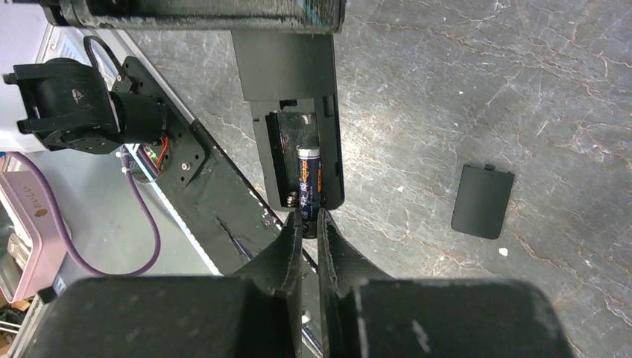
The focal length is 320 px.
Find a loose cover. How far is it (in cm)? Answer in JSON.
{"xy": [483, 201], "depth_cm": 26.3}
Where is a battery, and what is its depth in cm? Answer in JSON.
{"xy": [309, 179], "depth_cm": 14.1}
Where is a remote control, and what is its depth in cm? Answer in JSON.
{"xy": [284, 71], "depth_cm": 12.1}
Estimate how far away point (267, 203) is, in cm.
37.3
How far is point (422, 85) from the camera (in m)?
0.280
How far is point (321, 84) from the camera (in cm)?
12.4
